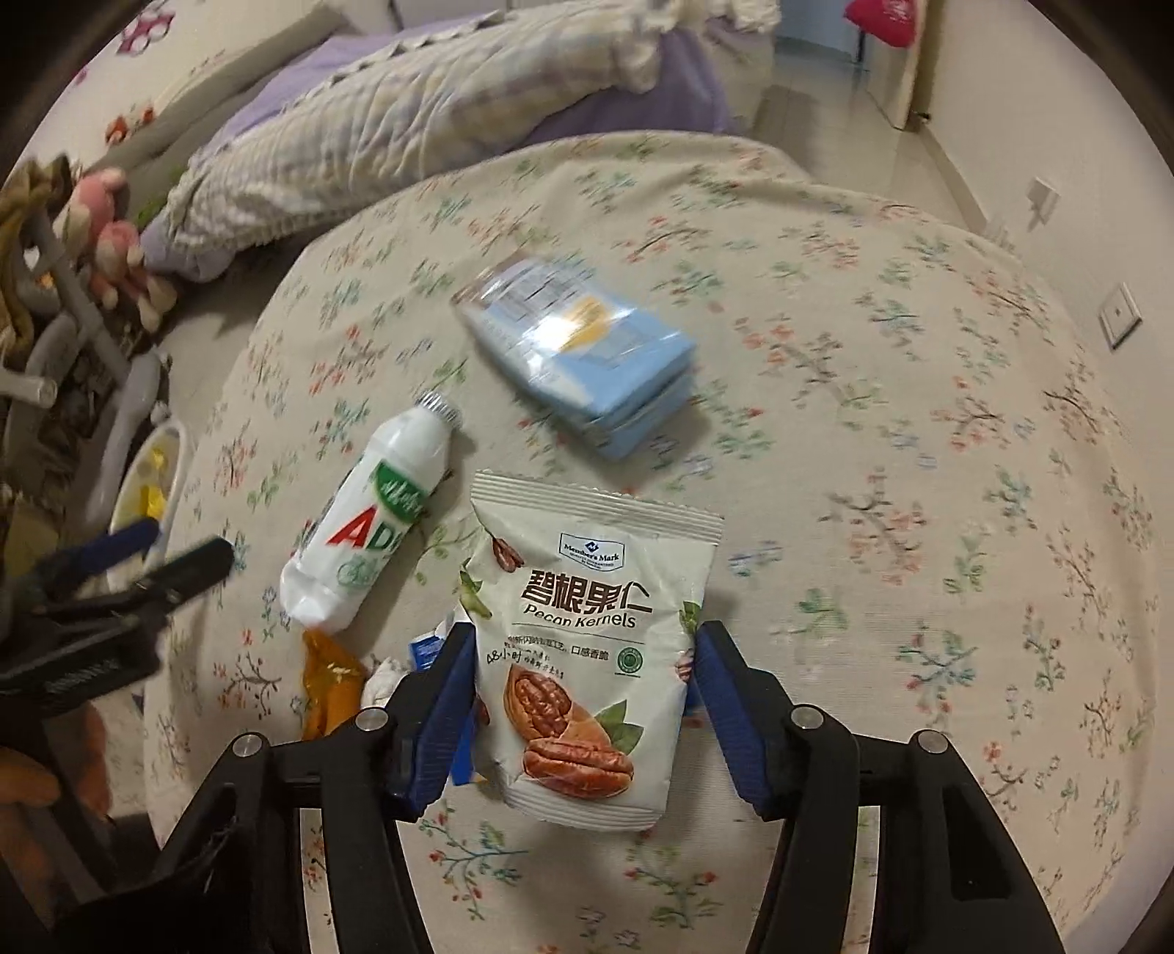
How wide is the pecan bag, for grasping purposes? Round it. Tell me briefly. I'd put it at 5 cm.
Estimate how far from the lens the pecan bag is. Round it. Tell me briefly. 12 cm or so.
